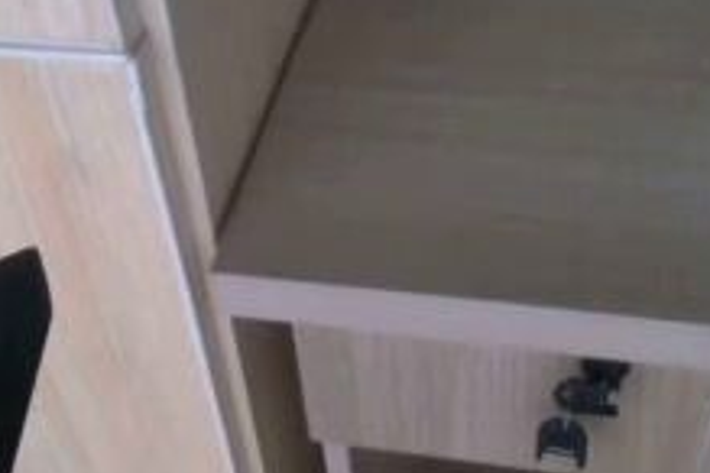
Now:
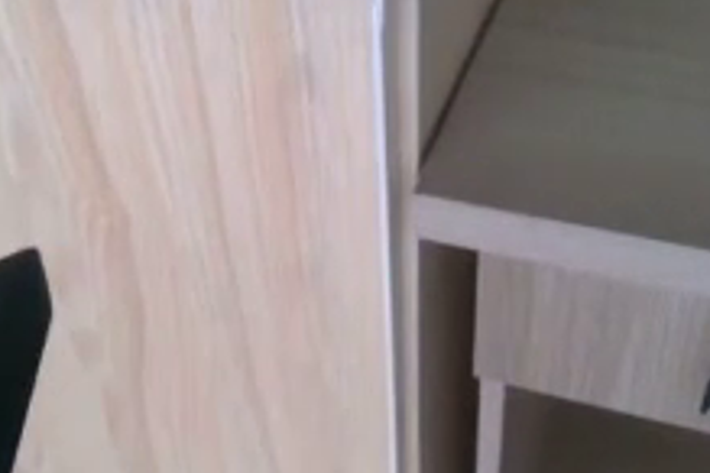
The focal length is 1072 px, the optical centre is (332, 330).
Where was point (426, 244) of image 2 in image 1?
[237, 321]
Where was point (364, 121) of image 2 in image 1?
[146, 206]
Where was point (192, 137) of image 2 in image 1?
out of view
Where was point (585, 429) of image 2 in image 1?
hidden
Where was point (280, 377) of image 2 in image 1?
[114, 462]
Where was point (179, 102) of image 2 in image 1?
out of view
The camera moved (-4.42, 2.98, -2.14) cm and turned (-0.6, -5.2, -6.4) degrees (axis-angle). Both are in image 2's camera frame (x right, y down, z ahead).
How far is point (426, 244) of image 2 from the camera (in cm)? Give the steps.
In image 1: (237, 321)
Lens distortion: small
Corrected for the turn = (237, 321) rotated by (0.6, 5.2, 6.4) degrees = (337, 305)
Disparity in x = 337 − 426 = -89 px
Pixels from centre = 337 − 332 = 5 px
Depth = (focal length × move right − pixels from centre × move ahead) ÷ disparity = (1072 × (-4.42) − 5 × (-2.14)) ÷ (-89) = (-4738.24 − (-10.7)) ÷ (-89) = -4727.54 ÷ (-89) = 53.1 cm
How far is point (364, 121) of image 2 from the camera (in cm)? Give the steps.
In image 1: (146, 206)
Lens distortion: small
Corrected for the turn = (146, 206) rotated by (0.6, 5.2, 6.4) degrees = (260, 182)
Disparity in x = 260 − 364 = -104 px
Pixels from centre = 260 − 332 = -72 px
Depth = (focal length × move right − pixels from centre × move ahead) ÷ disparity = (1072 × (-4.42) − (-72) × (-2.14)) ÷ (-104) = (-4738.24 − 154.08) ÷ (-104) = -4892.32 ÷ (-104) = 47.0 cm
